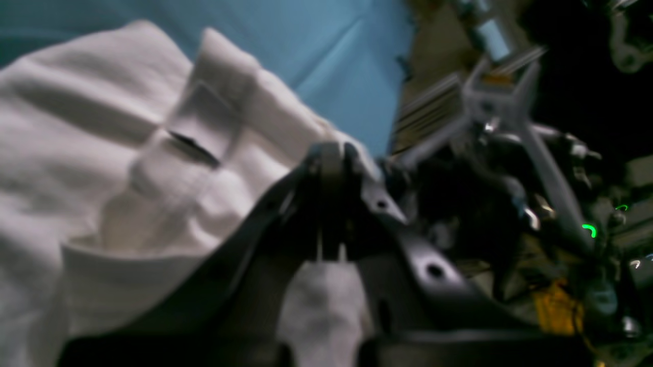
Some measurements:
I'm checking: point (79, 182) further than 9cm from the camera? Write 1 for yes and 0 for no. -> 1
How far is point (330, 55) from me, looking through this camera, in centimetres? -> 41.7
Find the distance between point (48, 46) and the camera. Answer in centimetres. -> 15.9
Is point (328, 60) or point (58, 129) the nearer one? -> point (58, 129)
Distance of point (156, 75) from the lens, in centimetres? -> 19.0
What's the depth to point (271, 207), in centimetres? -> 8.1
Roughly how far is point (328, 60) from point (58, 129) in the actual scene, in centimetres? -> 33.6
